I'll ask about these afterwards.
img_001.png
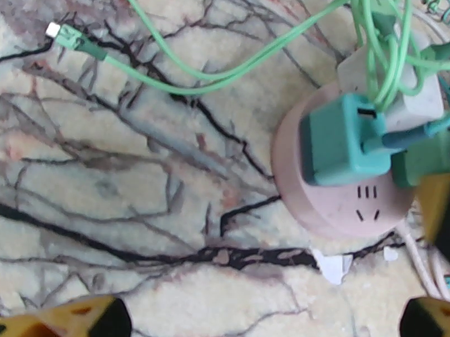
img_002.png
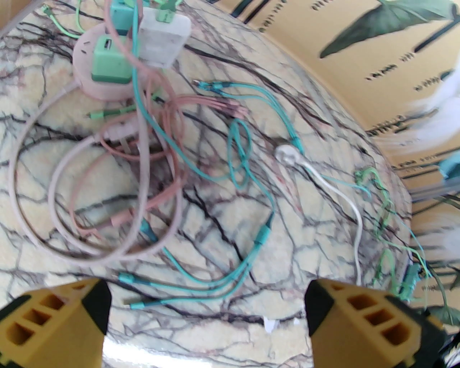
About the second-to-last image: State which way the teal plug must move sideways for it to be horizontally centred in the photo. left
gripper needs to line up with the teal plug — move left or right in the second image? left
